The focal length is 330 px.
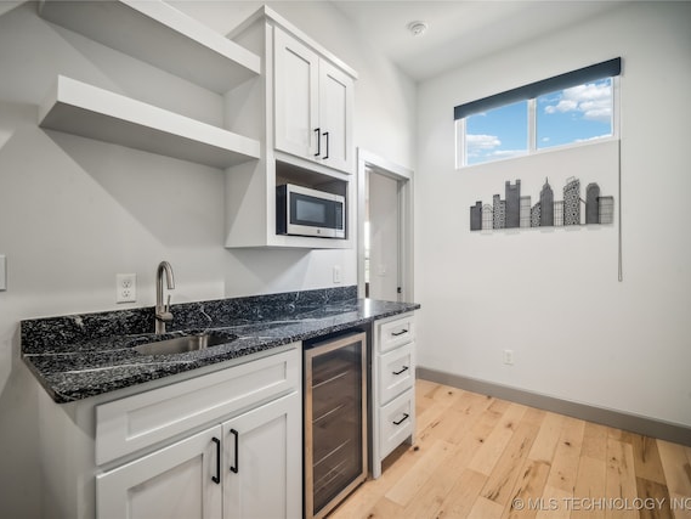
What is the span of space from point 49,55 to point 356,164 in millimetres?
1781

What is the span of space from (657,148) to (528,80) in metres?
1.10

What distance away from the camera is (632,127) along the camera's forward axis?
2.33m

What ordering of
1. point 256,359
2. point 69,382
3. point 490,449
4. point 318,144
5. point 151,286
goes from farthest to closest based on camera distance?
point 490,449 > point 318,144 > point 151,286 > point 256,359 > point 69,382

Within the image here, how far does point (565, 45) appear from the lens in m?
2.60

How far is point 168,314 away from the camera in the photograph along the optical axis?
1385 millimetres

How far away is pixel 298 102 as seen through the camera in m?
1.70

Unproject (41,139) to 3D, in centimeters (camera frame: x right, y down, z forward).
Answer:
(-111, -44, 119)

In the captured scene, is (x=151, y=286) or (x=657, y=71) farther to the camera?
(x=657, y=71)

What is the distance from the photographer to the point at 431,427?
2413 mm

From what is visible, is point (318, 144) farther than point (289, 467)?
Yes

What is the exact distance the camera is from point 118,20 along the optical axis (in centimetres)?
121

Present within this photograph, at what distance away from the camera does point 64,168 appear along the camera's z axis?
124 centimetres

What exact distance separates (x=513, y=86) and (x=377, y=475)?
3193mm

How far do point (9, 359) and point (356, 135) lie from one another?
2344 millimetres

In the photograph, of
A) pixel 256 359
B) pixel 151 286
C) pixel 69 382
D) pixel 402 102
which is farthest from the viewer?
pixel 402 102

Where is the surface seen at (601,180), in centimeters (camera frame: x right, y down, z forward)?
(191, -59, 243)

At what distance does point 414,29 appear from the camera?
2612 millimetres

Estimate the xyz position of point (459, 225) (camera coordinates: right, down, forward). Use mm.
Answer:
(1091, -325, 3113)

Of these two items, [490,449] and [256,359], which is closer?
[256,359]

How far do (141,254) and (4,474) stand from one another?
85cm

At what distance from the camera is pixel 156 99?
1493mm

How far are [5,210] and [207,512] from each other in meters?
1.22
